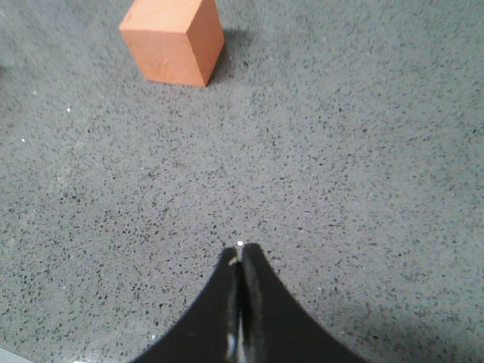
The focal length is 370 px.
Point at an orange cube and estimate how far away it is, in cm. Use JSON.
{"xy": [174, 37], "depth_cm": 29.4}
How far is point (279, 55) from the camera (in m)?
0.342
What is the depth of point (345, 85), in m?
0.310
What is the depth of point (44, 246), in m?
0.282
